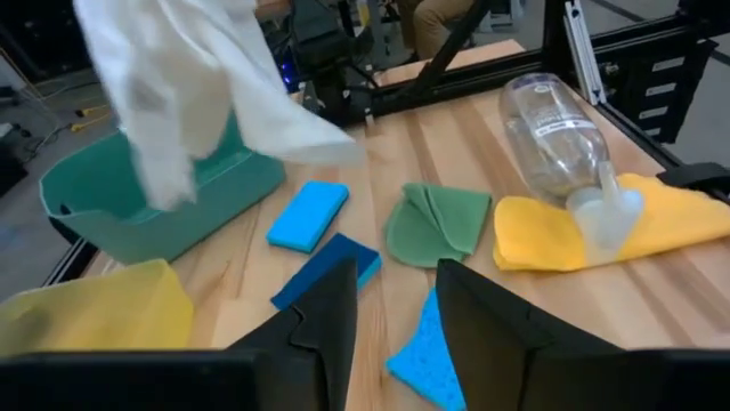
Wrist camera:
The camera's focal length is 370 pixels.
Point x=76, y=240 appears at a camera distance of 22 inches.
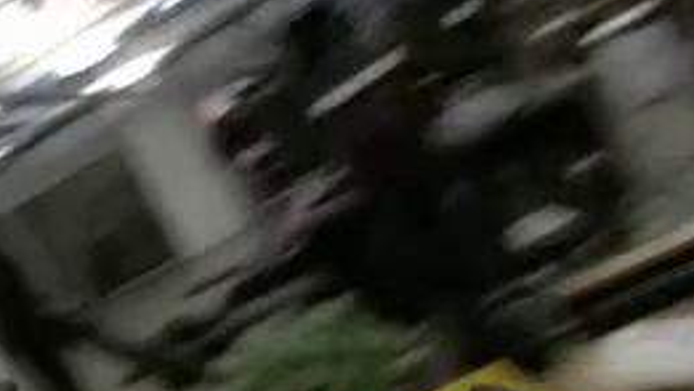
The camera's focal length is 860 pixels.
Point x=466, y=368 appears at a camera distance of 29 inches.
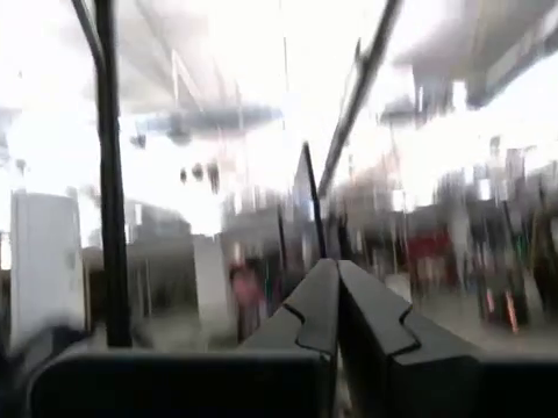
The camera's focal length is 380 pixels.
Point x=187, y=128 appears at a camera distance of 158 inches.
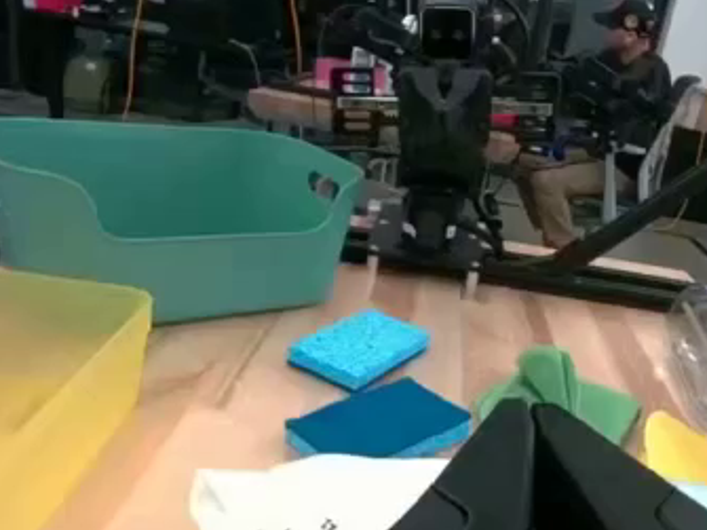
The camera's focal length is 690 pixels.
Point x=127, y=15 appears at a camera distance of 170 inches.
